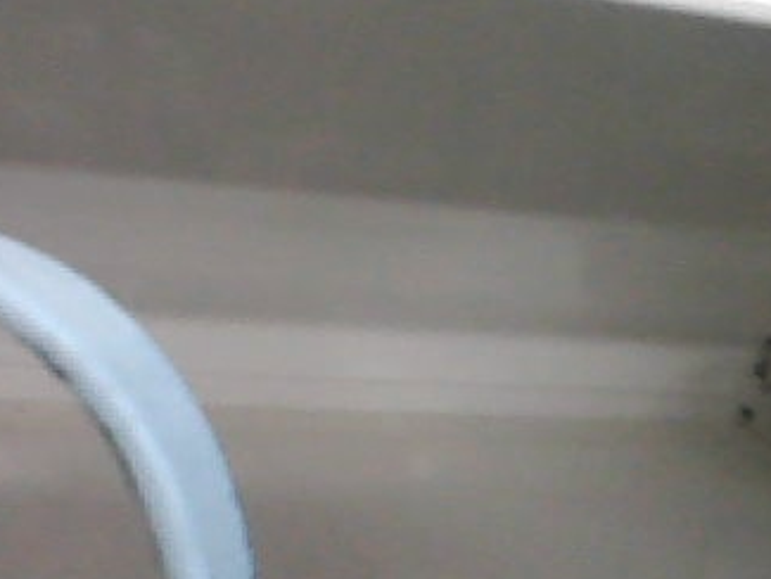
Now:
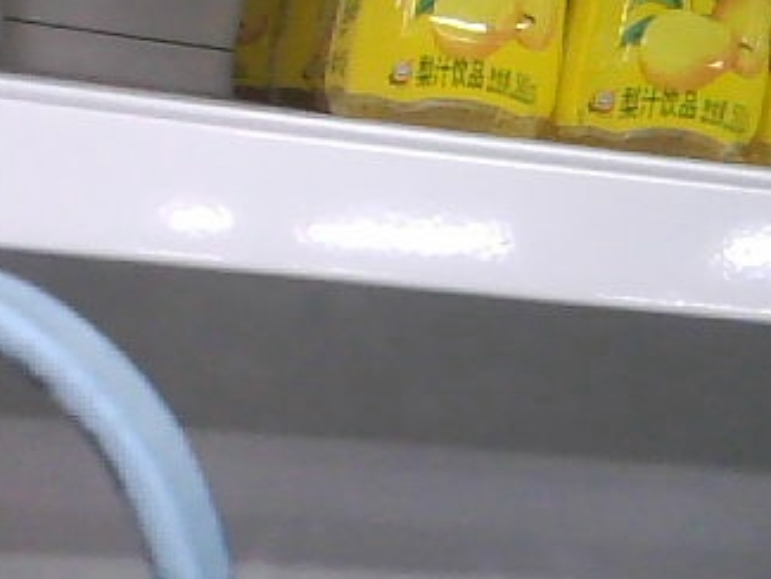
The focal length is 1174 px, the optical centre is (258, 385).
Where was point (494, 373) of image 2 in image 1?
[296, 117]
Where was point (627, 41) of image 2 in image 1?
out of view
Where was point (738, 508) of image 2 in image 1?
[532, 257]
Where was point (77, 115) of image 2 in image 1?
out of view
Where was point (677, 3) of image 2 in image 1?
out of view
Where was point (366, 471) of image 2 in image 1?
[165, 222]
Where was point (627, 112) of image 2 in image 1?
out of view
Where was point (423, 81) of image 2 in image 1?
out of view
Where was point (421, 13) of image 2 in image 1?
out of view
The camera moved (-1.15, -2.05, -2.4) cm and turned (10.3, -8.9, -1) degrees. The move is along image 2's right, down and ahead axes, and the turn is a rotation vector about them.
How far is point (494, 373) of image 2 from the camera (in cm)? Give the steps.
Match in image 1: (296, 117)
Lens distortion: small
With the camera's turn undone = (296, 117) rotated by (-10.3, 8.9, 1) degrees = (481, 333)
Parallax in y = 333 − 373 = -40 px
Pixels from centre = 333 − 385 = -52 px
Depth = (focal length × move down − pixels from centre × move ahead) / parallax = (1174 × (-2.05) − (-52) × (-2.4)) / (-40) = (-2406.7 − 124.8) / (-40) = -2531.5 / (-40) = 63.3 cm
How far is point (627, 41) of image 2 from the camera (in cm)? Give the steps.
Match in image 1: out of view, so can't triangulate
Estimated depth ≈ 31.8 cm
